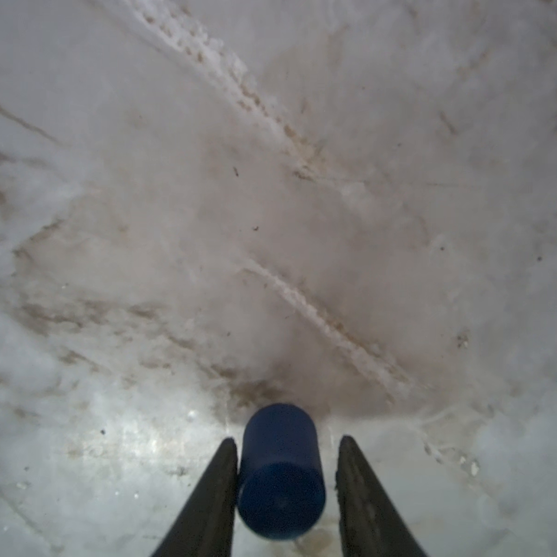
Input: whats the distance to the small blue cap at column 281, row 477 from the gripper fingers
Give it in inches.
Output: 0.4 in
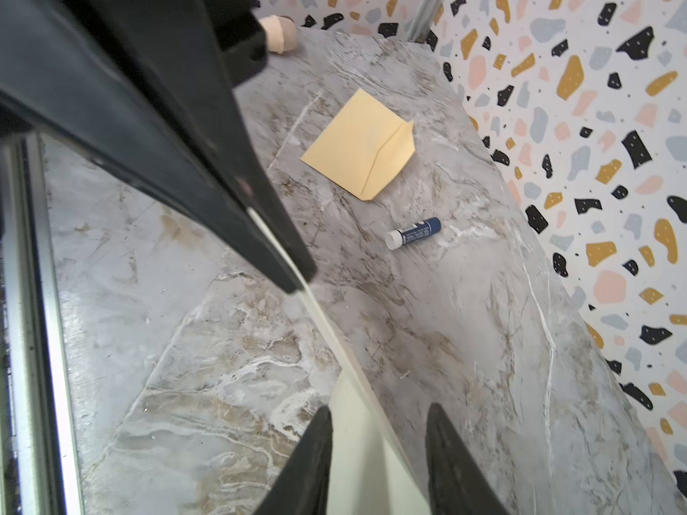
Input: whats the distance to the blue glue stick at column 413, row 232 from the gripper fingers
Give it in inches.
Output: 14.1 in
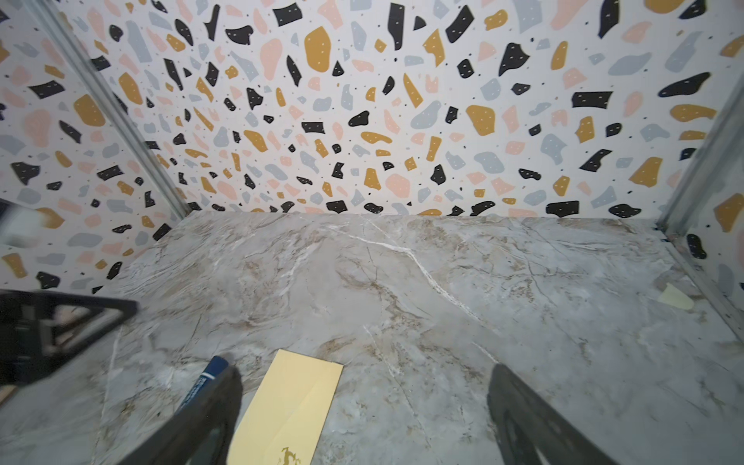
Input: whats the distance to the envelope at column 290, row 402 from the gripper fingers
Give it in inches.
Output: 12.4 in
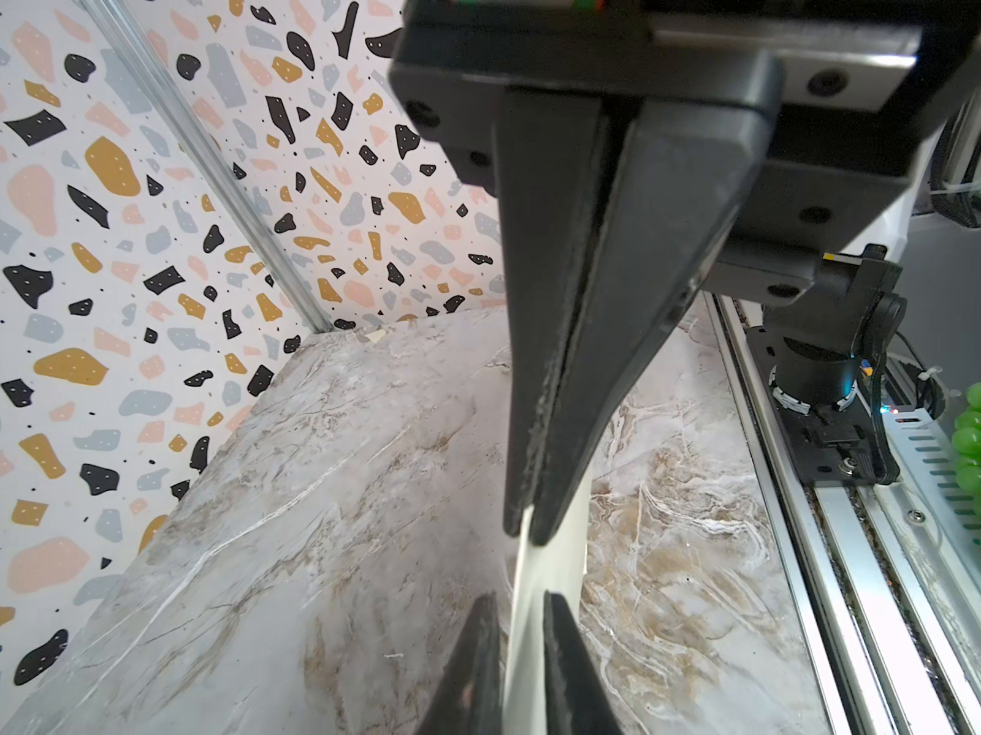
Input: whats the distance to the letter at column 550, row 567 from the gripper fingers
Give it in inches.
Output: 0.6 in
